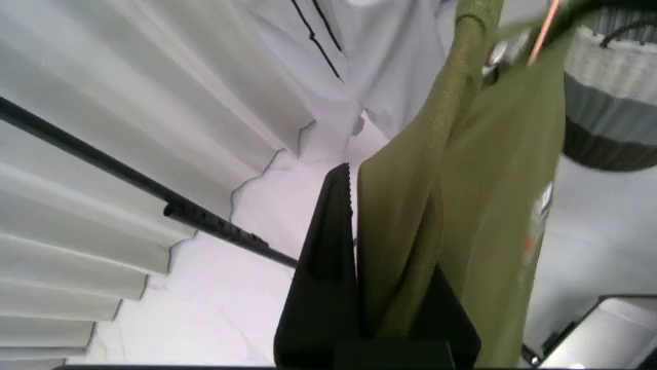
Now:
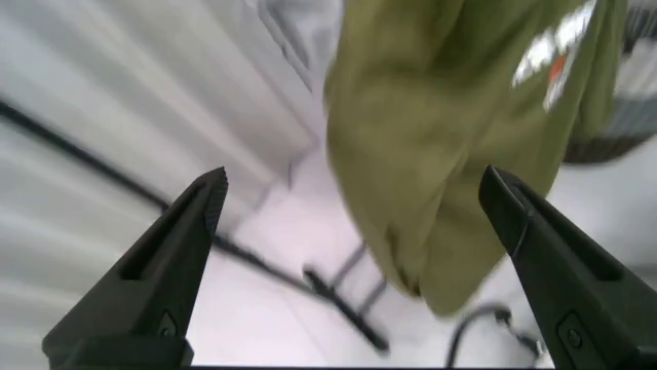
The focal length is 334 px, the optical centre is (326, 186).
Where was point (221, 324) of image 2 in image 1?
[222, 286]
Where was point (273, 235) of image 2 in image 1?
[278, 204]
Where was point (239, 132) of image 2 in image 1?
[249, 96]
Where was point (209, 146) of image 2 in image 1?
[218, 109]
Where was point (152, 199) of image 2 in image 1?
[155, 190]
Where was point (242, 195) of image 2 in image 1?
[247, 159]
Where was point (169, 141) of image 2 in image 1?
[176, 102]
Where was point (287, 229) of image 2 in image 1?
[293, 199]
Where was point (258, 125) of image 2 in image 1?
[269, 90]
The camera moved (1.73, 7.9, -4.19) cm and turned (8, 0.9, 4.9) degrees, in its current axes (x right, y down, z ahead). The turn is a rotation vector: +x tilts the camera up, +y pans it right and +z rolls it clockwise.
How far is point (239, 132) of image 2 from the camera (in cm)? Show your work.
Match in image 1: (249, 96)
Lens distortion: small
Without the rotation = (249, 96) rotated by (-8, -0.9, -4.9) degrees = (240, 151)
Disparity in y = 151 − 132 = 19 px
Pixels from centre = 151 − 186 = -35 px
Depth = (focal length × move down − pixels from centre × move ahead) / disparity = (334 × 7.9 − (-35) × (-4.19)) / 19 = (2638.6 − 146.65) / 19 = 2491.95 / 19 = 131.2 cm
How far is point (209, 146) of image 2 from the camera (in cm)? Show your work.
Match in image 1: (218, 109)
Lens distortion: small
Without the rotation = (218, 109) rotated by (-8, -0.9, -4.9) degrees = (210, 166)
Disparity in y = 166 − 146 = 20 px
Pixels from centre = 166 − 186 = -20 px
Depth = (focal length × move down − pixels from centre × move ahead) / disparity = (334 × 7.9 − (-20) × (-4.19)) / 20 = (2638.6 − 83.8) / 20 = 2554.8 / 20 = 127.7 cm
